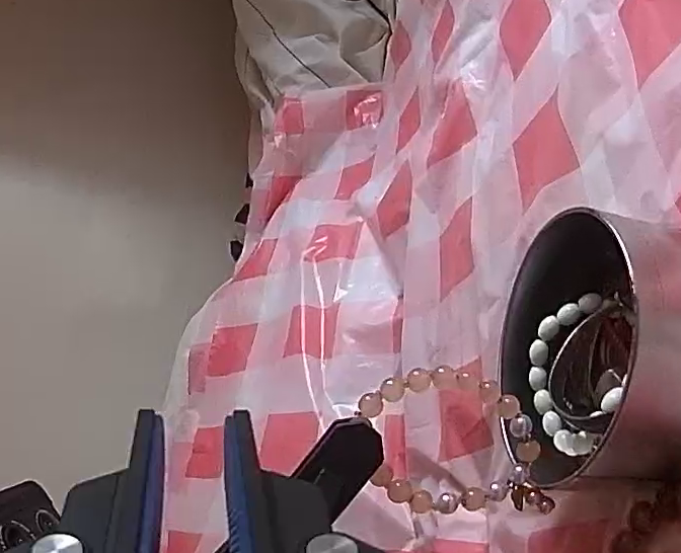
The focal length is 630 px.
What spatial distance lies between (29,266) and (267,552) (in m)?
0.96

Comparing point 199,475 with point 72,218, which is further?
point 72,218

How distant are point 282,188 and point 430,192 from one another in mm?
305

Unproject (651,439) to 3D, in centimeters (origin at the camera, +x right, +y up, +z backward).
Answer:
(9.9, -4.9, -17.3)

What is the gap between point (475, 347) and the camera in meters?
0.37

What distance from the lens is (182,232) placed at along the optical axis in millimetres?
984

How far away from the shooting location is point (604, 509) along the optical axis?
221 mm

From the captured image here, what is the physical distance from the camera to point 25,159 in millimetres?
982

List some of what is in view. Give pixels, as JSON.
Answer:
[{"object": "white bead bracelet", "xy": [556, 372]}]

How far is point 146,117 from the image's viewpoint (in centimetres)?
106.1

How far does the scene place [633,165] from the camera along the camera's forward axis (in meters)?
0.24

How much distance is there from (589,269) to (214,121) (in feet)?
3.12

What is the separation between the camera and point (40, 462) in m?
0.80

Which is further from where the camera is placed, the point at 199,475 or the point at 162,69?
the point at 162,69

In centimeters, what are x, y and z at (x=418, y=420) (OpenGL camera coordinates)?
(5.5, -9.7, -41.8)

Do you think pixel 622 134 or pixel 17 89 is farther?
pixel 17 89

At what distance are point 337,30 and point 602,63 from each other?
1.847 feet

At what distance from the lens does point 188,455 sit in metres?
0.60
